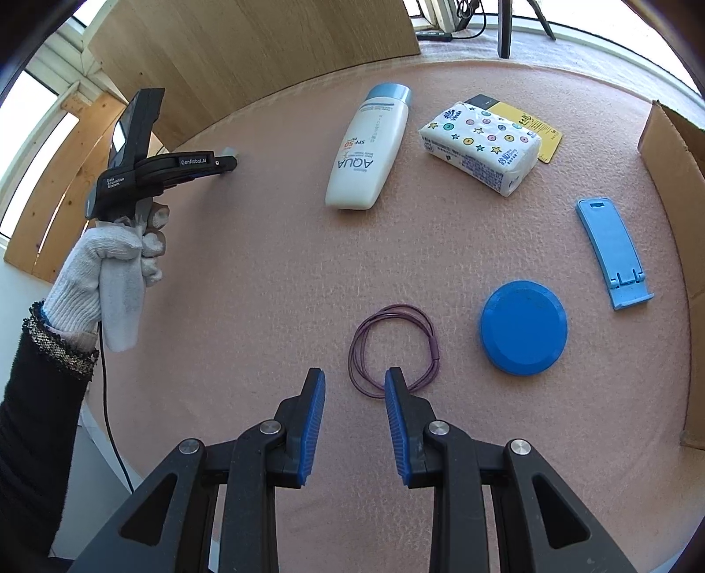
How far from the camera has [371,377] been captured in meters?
0.15

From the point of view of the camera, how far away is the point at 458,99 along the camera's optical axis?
0.626ft

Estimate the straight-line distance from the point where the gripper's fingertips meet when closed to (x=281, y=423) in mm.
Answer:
56

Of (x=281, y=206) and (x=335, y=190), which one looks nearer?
(x=335, y=190)

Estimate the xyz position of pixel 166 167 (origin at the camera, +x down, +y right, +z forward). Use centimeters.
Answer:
(-12.2, -16.4, 17.4)

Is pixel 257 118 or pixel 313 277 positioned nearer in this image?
pixel 313 277

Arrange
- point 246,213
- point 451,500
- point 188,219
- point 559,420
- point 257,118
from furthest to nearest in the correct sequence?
point 257,118
point 188,219
point 246,213
point 559,420
point 451,500

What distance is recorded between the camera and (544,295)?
0.387ft

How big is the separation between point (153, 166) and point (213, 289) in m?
0.13

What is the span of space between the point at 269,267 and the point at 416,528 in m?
0.21

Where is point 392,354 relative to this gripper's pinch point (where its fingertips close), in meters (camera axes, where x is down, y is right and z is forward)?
(-0.009, 0.021, 0.024)

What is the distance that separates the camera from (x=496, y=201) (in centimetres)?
15.4

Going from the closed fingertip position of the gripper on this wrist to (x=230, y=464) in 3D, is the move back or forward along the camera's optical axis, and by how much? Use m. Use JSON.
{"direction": "back", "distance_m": 0.070}

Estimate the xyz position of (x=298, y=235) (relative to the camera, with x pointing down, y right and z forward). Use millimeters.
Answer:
(-55, -43, 205)

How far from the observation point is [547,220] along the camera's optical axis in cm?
13.7

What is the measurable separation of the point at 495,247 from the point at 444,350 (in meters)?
0.07

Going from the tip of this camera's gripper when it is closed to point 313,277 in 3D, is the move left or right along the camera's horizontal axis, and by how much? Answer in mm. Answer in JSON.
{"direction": "left", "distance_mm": 29}

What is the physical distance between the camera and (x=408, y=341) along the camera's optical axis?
5.97 inches

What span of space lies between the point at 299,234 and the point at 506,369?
0.563 ft

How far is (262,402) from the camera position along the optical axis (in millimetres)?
175

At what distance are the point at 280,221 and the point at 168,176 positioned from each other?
11.9 cm

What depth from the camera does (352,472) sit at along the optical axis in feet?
0.46

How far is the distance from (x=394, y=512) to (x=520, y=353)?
0.371 ft

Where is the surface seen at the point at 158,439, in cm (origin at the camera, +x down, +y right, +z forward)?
(14.3, -21.0, 21.0)

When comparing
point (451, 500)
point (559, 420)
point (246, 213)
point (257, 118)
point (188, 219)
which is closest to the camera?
point (451, 500)

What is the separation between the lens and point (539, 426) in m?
0.11
